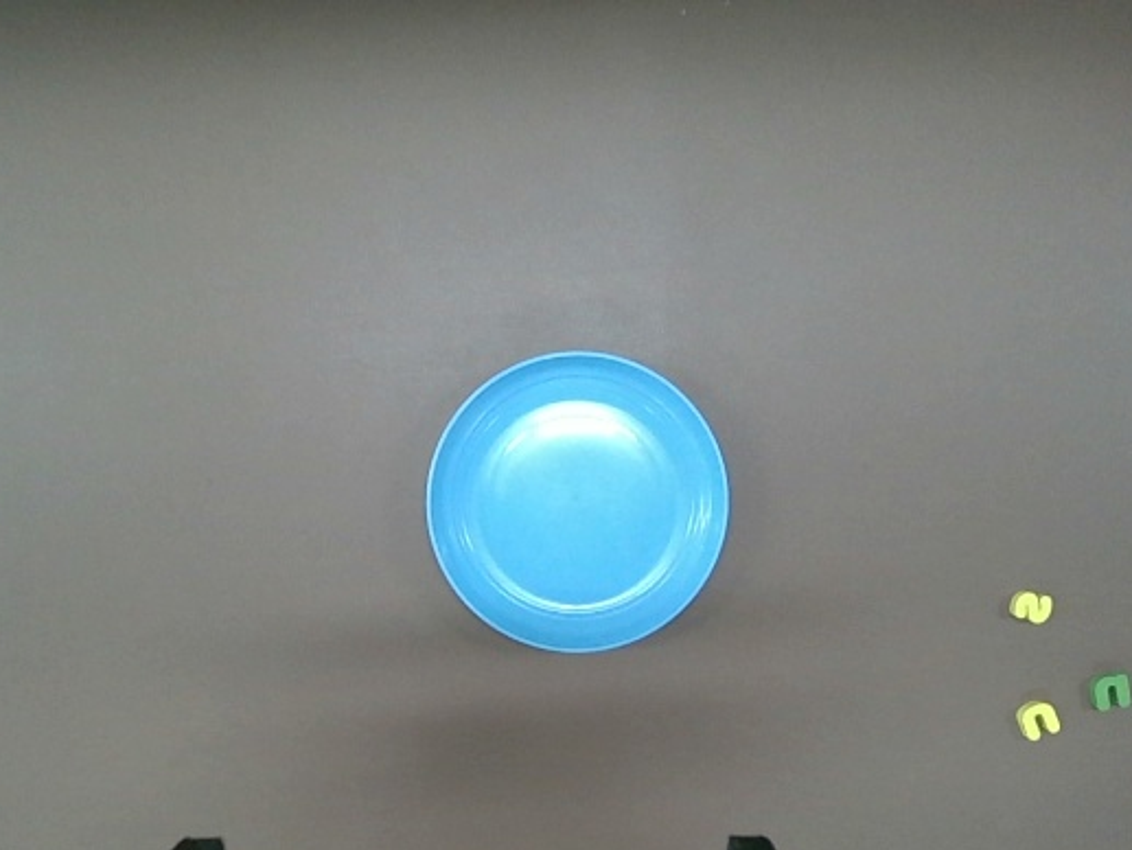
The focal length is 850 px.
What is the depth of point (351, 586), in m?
0.59
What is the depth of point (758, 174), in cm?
55.4
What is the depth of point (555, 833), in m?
0.60
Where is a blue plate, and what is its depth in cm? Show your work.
Location: (576, 476)
Opposite edges: (471, 397), (682, 608)
Size in the image = √((682 − 471)² + (608 − 397)²) = 298 px
Physical size ≈ 19.7 cm
Depth = focal length × physical size ÷ size in the image = 850 × 19.7 ÷ 298 = 56.2 cm
